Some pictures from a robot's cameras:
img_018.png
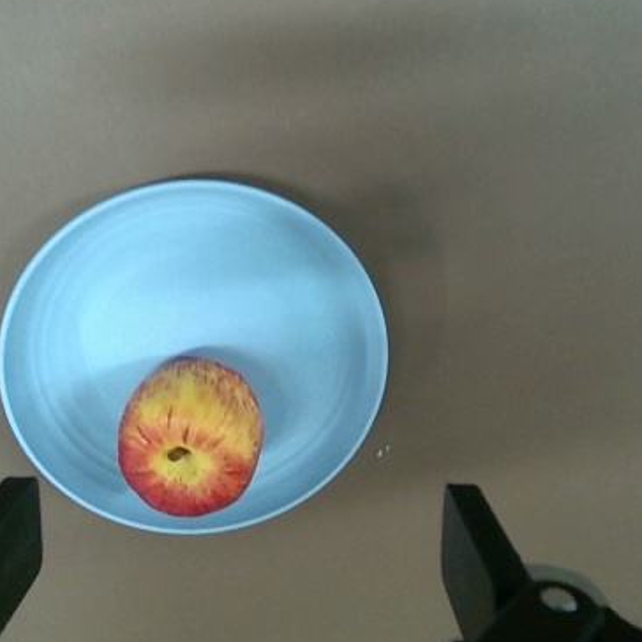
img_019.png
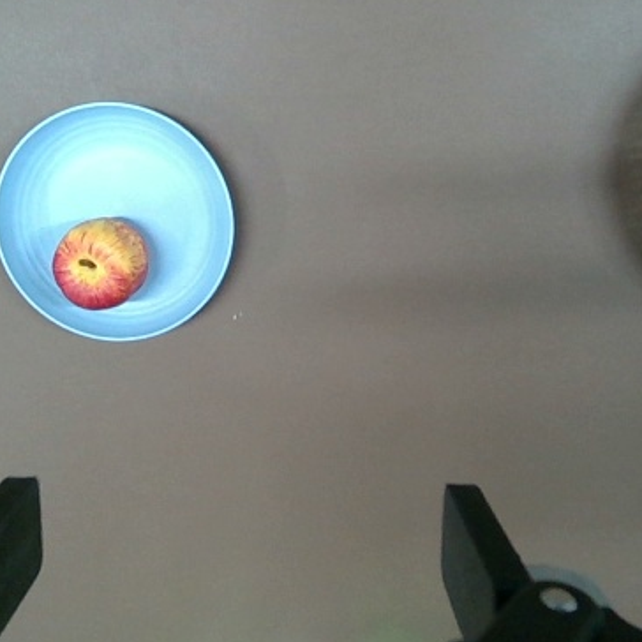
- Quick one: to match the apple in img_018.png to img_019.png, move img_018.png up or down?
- Up.
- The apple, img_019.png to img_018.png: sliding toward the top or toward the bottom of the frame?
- Toward the bottom.
